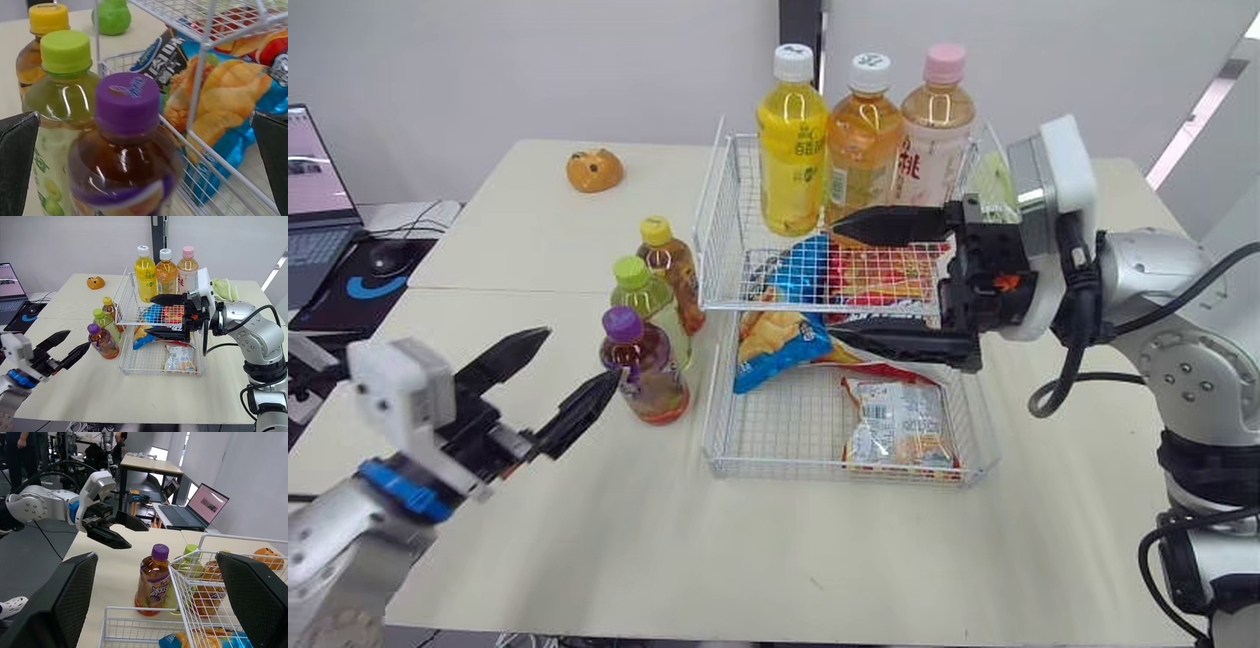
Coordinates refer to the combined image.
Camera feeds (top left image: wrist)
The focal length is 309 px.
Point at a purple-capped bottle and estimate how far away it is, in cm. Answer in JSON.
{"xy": [123, 177], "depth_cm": 14.0}
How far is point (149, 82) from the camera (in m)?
0.14
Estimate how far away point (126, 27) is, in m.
0.58
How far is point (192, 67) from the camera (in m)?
0.28
